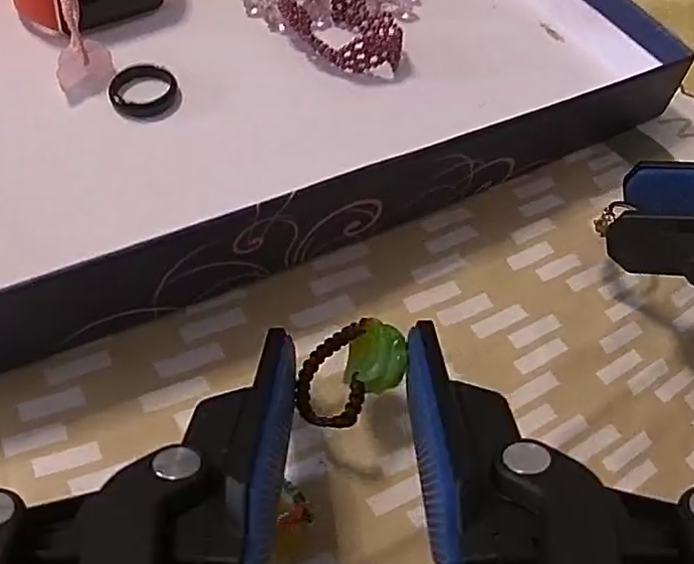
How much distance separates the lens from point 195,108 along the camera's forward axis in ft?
0.606

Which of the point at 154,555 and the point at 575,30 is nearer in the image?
the point at 154,555

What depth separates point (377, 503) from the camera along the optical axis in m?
0.130

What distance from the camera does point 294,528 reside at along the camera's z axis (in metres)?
0.122

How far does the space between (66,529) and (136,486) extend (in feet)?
0.043

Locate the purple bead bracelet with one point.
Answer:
(347, 18)

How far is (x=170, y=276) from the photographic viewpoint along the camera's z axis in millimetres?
132

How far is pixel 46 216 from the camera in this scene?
15.4cm

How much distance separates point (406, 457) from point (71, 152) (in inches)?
4.94

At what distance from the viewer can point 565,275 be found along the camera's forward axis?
171mm

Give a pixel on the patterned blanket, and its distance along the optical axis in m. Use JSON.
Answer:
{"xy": [542, 373], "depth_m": 0.152}

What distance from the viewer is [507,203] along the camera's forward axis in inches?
7.20

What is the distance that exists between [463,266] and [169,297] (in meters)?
0.079

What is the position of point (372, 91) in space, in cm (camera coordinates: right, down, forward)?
(0.9, -6.4, 20.1)

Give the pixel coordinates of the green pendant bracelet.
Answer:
(357, 370)

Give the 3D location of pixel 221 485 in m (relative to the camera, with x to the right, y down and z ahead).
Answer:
(-0.017, 0.029, 0.083)

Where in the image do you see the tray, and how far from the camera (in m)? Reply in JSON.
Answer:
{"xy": [475, 160], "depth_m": 0.163}

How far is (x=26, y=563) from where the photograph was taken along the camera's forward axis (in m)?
0.069

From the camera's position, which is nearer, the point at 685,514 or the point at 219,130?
the point at 685,514

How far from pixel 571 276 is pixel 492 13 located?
0.444 ft

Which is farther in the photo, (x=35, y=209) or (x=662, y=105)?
(x=662, y=105)
